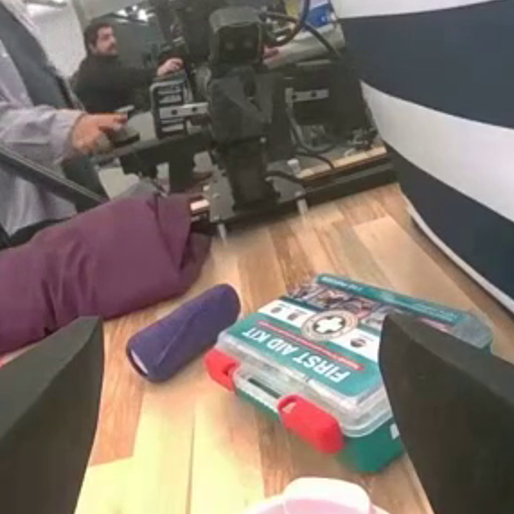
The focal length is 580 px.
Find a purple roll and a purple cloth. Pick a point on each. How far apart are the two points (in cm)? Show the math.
Purple roll: at (171, 342), depth ≈ 47.4 cm
Purple cloth: at (110, 261), depth ≈ 63.6 cm
Difference in the image plane ≈ 9.2 cm
Depth difference = 63.6 − 47.4 = 16.2 cm
Straight-line distance = √(difference in the image plane² + depth difference²) = √(9.2² + 16.2²) = 18.6 cm
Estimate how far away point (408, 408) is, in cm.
9.4
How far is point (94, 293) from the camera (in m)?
0.624
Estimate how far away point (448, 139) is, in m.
0.375
